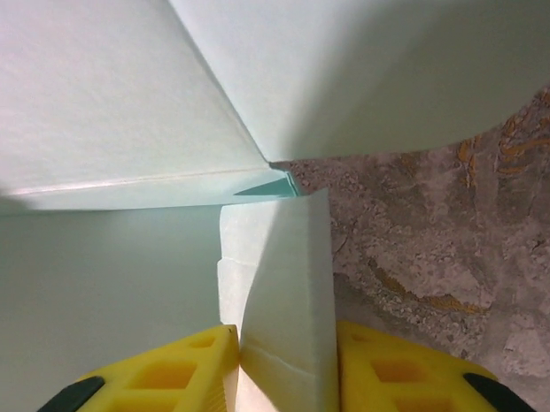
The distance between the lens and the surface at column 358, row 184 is 11.7cm.
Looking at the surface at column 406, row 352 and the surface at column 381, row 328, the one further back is the surface at column 381, row 328.
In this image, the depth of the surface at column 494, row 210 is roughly 10.8cm.
